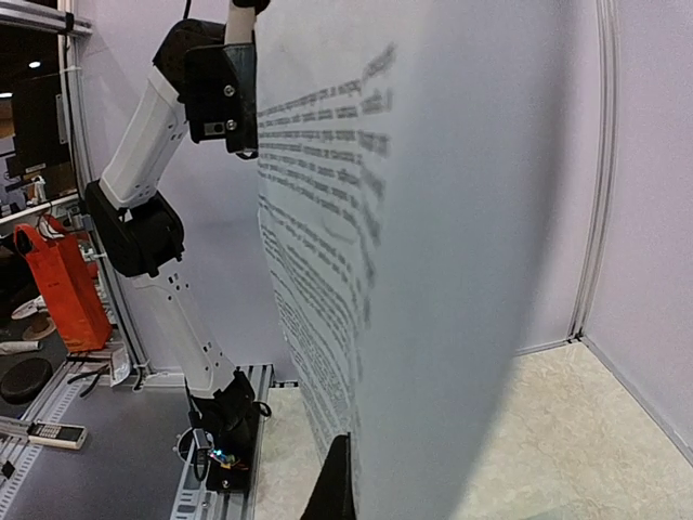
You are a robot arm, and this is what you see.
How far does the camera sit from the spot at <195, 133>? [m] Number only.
0.221
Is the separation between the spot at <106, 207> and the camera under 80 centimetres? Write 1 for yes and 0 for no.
1
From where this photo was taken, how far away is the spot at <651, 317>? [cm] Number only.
53.7
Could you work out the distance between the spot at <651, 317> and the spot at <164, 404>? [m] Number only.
0.972
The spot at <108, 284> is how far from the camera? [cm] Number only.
65.0
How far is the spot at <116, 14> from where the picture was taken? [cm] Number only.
48.3
